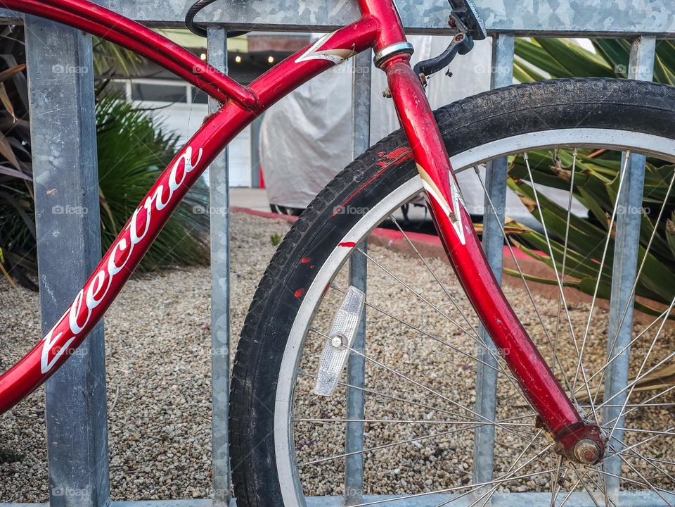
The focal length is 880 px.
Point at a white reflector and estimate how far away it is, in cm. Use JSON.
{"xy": [338, 341], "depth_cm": 79.9}
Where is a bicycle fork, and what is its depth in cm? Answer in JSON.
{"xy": [479, 270], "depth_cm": 72.8}
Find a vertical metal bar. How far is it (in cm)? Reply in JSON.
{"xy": [627, 268], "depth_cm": 93.6}
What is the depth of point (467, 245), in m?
0.730
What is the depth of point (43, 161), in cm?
89.4
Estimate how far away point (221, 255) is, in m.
0.913
